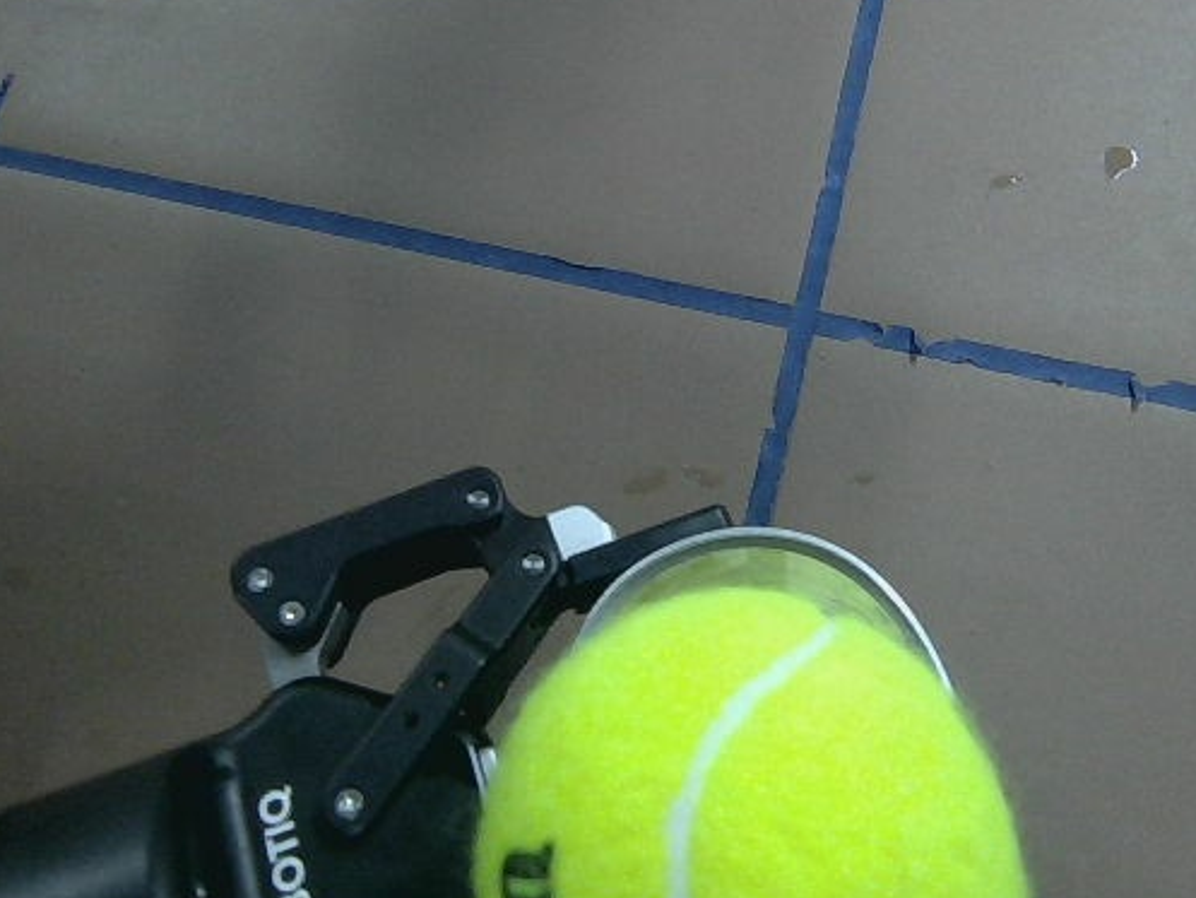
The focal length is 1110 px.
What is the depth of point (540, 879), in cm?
13.2
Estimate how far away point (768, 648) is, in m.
0.142
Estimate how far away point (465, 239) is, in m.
0.478
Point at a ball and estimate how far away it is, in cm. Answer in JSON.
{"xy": [749, 783], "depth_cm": 12.8}
